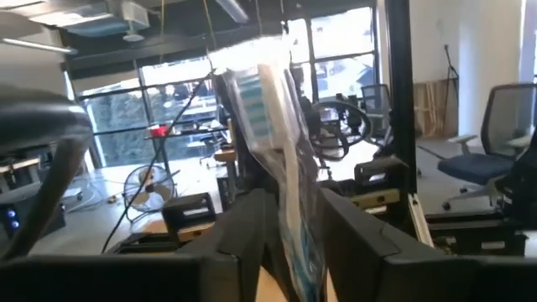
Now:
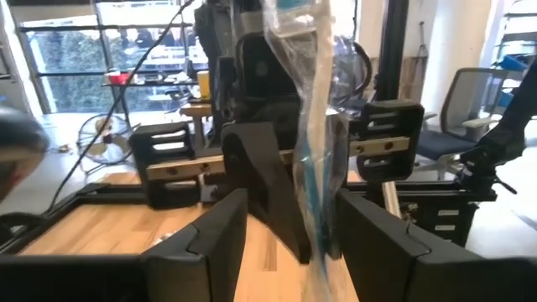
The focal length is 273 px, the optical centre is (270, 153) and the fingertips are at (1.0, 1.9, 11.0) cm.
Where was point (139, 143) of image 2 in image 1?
[170, 213]
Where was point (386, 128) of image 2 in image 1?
[378, 183]
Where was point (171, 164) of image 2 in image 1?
[196, 227]
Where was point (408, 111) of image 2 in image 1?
[393, 168]
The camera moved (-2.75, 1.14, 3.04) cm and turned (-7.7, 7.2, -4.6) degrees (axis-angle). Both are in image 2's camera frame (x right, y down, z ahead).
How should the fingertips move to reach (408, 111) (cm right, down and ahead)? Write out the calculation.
Same point in image 1: (393, 168)
Lens distortion: small
With the camera's turn undone = (393, 168) rotated by (7.7, -7.2, 4.6) degrees = (354, 139)
Disparity in x = 354 - 408 = -54 px
Pixels from centre = 354 - 270 = 84 px
Depth = (focal length × move right - pixels from centre × move ahead) / disparity = (273 × (-2.75) - 84 × 3.04) / (-54) = (-750.75 - 255.36) / (-54) = -1006.11 / (-54) = 18.6 cm
Right of the camera = (x - centre x) × depth / focal length = (408 - 270) × 18.6 / 273 = 9.4 cm
Down from the camera = (y - centre y) × depth / focal length = (111 - 153) × 18.6 / 273 = -2.9 cm
Offset = (right, down, depth) - fingertips = (9.4, -2.9, 18.6) - (1.0, 1.9, 11.0) = (8.4, -4.8, 7.6) cm
Between the fingers? no
